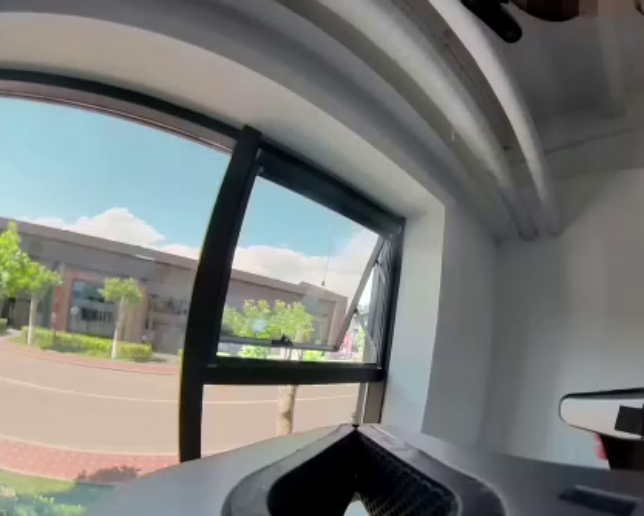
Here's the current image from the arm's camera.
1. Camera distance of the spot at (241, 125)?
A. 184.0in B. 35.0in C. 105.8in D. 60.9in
B
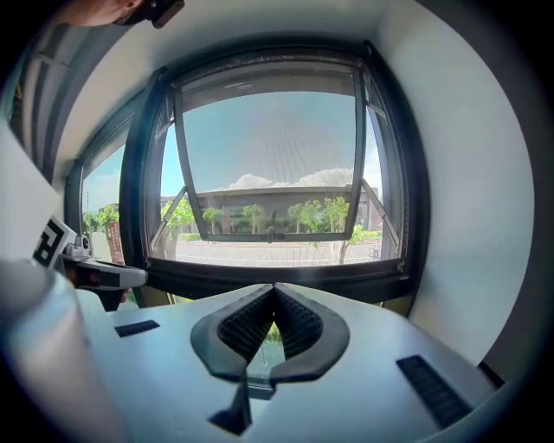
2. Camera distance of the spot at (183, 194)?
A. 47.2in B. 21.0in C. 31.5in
B
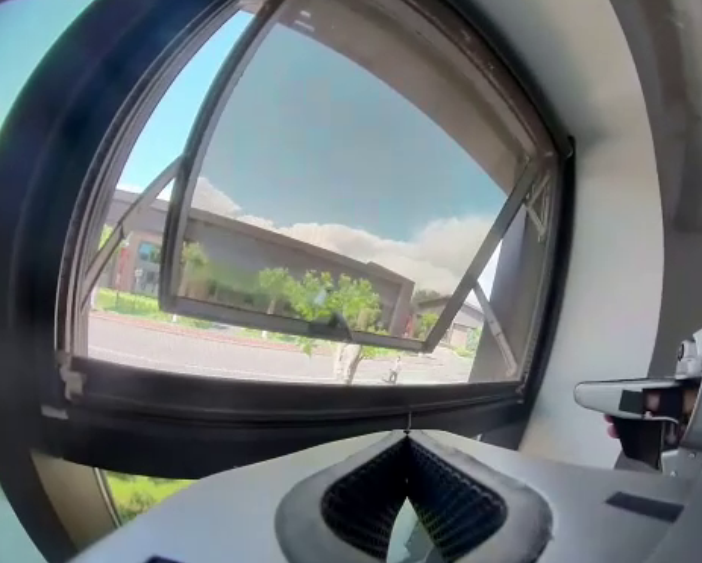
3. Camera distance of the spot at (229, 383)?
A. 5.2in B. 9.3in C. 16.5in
B
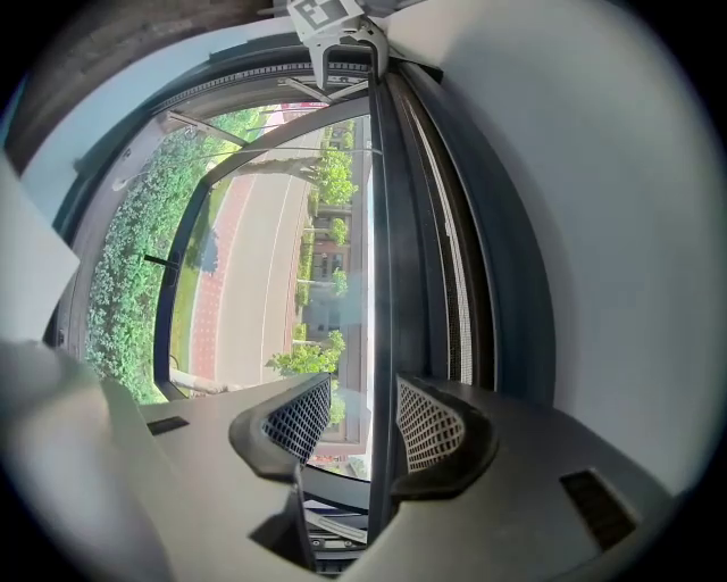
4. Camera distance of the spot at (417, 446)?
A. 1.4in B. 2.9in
B
